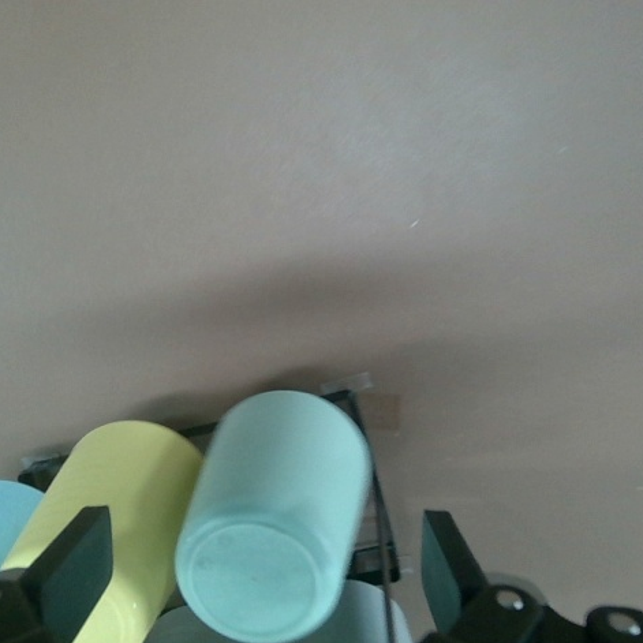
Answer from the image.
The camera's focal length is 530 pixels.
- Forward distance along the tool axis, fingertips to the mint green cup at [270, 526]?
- Still 0.5 inches.
